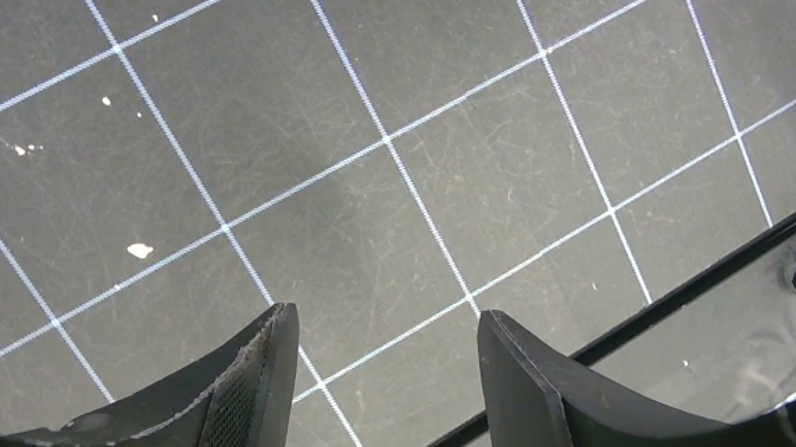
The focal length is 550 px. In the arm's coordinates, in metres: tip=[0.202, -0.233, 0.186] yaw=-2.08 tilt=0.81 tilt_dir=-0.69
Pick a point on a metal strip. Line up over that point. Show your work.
Metal strip: pixel (657, 313)
Going straight down, the gripper lands at: (335, 255)
Gap right in the image ≈ 0.218 m
Gap up in the image ≈ -0.043 m
Image right, in the arm's axes = (cos(yaw), sin(yaw)) = (cos(-2.08), sin(-2.08)) = (-0.487, -0.873)
Image up, in the arm's axes = (-sin(yaw), cos(yaw)) = (0.873, -0.487)
Move = gap right × image right + gap up × image up = 0.218 × (-0.487, -0.873) + (-0.043) × (0.873, -0.487) = (-0.144, -0.169) m
New position = tip + move = (0.202, -0.233) + (-0.144, -0.169) = (0.058, -0.402) m
Length of the move = √((-0.144)² + (-0.169)²) = 0.222 m
Lined up to begin with (within 0.02 m)? 0.222 ≥ 0.02, so no
